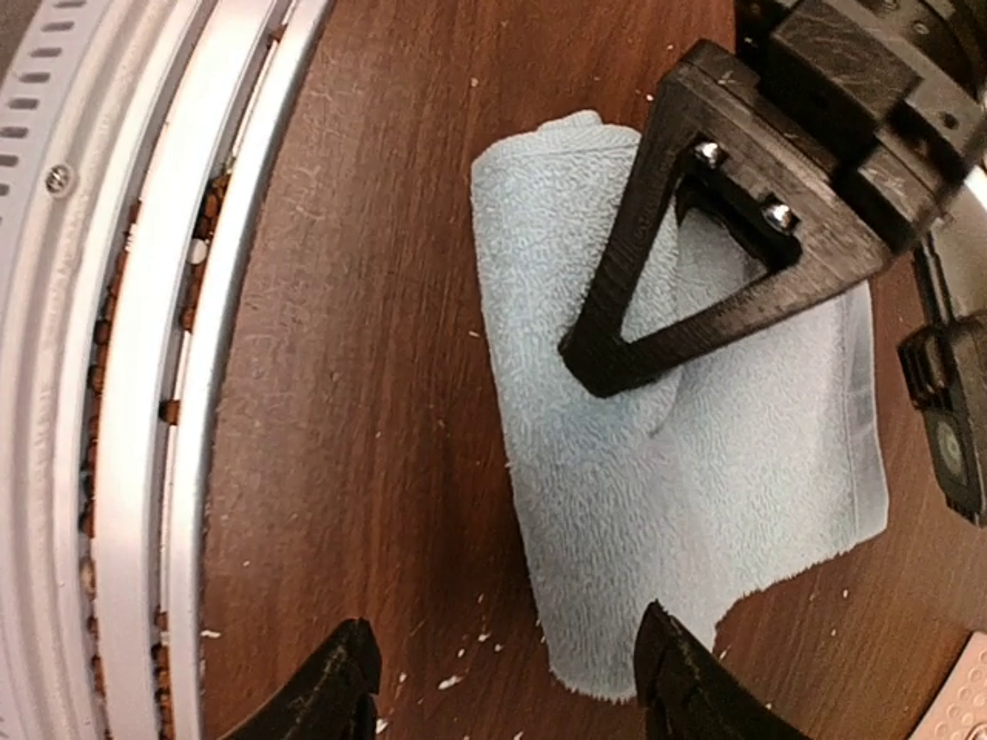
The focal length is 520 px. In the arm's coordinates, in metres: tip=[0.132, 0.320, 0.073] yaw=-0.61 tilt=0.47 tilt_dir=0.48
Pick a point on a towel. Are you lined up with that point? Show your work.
Towel: pixel (694, 489)
Going straight down, the gripper lands at: (459, 539)
Gap right in the picture ≈ 0.074 m
Gap up in the picture ≈ 0.015 m
Picture right, in the arm's axes = (cos(yaw), sin(yaw)) = (cos(-0.61), sin(-0.61)) = (0.820, -0.573)
Picture up, in the arm's axes = (-sin(yaw), cos(yaw)) = (0.573, 0.820)
Move = gap right × picture right + gap up × picture up = 0.074 × (0.820, -0.573) + 0.015 × (0.573, 0.820) = (0.069, -0.030) m
Goal = tip + move = (0.132, 0.320) + (0.069, -0.030) = (0.201, 0.290) m
Length of the move = √(0.069² + (-0.030)²) = 0.075 m
Lined up (within 0.02 m)? 0.075 ≥ 0.02, so no
